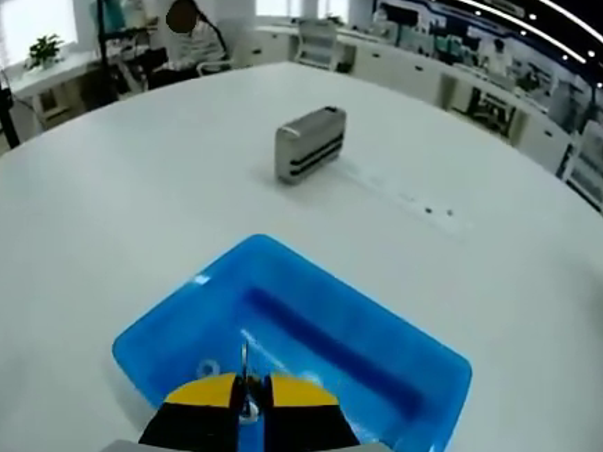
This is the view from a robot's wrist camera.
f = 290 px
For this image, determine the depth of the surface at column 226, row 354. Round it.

18 cm.

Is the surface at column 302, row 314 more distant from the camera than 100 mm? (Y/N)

Y.

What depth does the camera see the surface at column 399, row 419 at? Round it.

16 cm.

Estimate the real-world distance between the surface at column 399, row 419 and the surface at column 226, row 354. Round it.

13 cm.

